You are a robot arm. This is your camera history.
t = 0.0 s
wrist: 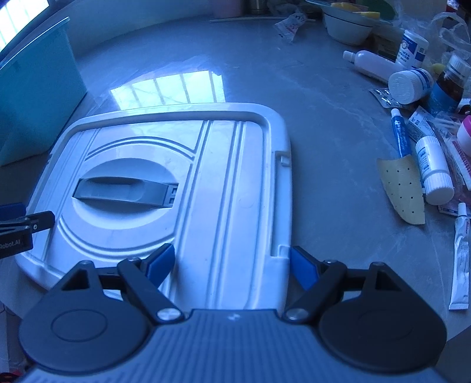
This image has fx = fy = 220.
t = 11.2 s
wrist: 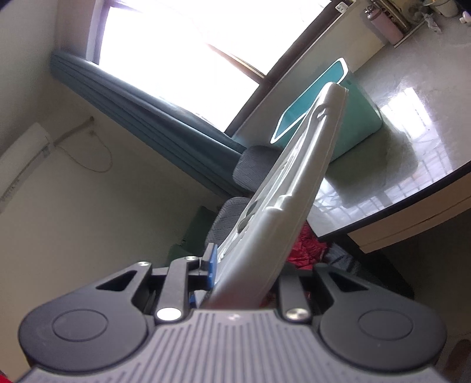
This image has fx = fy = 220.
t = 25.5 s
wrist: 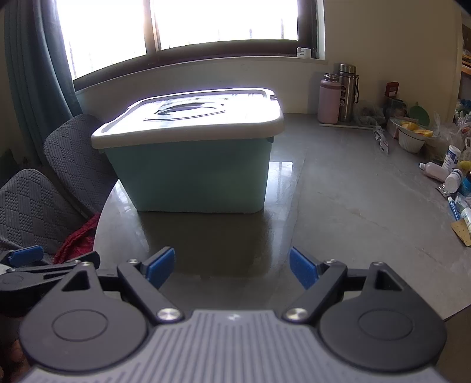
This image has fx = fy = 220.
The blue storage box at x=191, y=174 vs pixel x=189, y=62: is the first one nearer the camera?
yes
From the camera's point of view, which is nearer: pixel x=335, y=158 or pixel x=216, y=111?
pixel x=216, y=111
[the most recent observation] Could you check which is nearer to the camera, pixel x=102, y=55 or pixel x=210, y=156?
pixel x=210, y=156
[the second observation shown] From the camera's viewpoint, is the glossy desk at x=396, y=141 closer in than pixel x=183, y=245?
yes
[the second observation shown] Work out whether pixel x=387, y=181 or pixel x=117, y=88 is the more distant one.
pixel x=117, y=88
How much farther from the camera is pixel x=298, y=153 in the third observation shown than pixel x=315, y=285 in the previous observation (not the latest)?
488 mm
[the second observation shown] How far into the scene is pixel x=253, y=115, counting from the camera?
~1210 mm
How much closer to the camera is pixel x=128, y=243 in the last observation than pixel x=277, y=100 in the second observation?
734 mm
